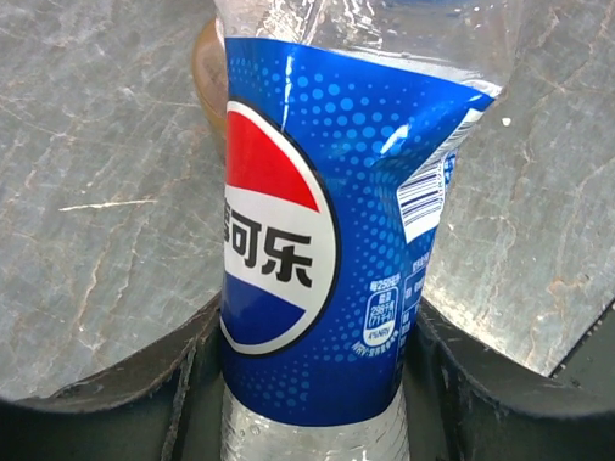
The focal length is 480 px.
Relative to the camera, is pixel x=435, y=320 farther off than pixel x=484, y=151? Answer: No.
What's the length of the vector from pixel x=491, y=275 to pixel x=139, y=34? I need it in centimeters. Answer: 33 cm.
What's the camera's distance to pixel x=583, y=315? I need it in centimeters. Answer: 34 cm.
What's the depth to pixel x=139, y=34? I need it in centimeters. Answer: 38 cm.
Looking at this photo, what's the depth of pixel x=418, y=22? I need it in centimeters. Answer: 9 cm.
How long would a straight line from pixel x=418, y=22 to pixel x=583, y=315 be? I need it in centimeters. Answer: 33 cm.
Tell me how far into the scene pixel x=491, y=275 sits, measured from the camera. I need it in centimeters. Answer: 35 cm.
